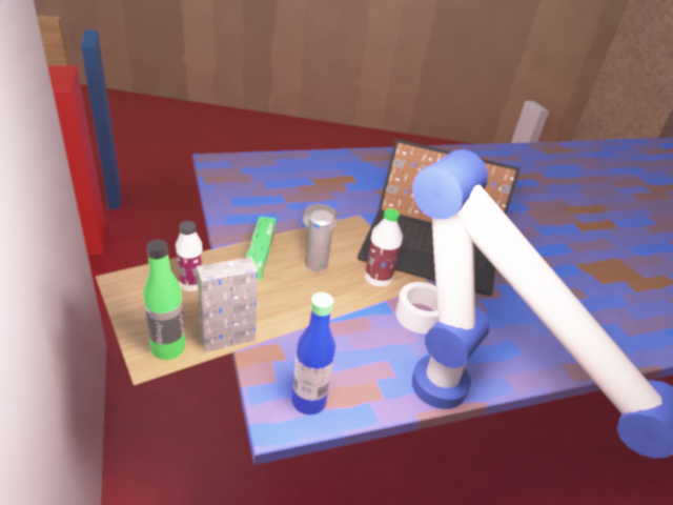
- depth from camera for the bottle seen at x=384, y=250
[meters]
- The camera depth at the bottle seen at x=384, y=250 is 1.11 meters.
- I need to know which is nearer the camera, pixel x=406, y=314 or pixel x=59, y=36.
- Out of pixel x=406, y=314 and pixel x=59, y=36, closest to the camera is pixel x=406, y=314.
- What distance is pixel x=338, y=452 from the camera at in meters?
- Relative to the camera, pixel x=338, y=452 sits at a depth of 1.67 meters.
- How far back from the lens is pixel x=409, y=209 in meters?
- Pixel x=409, y=209 lies at roughly 1.37 meters from the camera.
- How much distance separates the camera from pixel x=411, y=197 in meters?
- In camera coordinates, pixel x=411, y=197 has a depth of 1.36 meters.
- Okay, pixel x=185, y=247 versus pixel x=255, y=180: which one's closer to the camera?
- Looking at pixel x=185, y=247 and pixel x=255, y=180, the camera sits closer to pixel x=185, y=247.
